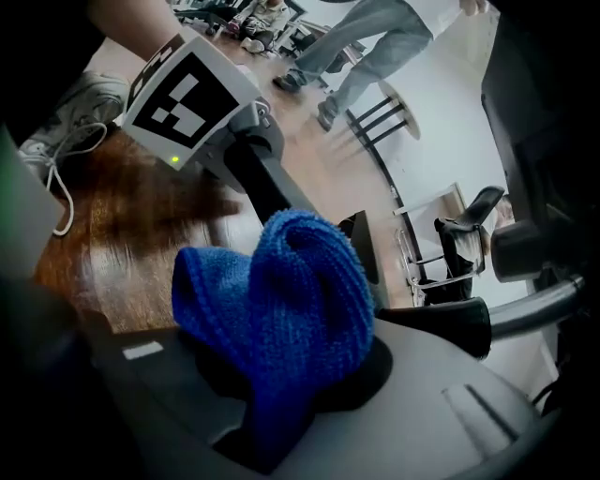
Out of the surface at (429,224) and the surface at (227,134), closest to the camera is the surface at (227,134).
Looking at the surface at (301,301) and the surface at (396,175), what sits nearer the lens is the surface at (301,301).
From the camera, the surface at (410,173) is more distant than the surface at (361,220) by 135 cm.
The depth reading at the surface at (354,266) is 6 cm.
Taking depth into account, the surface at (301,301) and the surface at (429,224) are 251 cm apart.
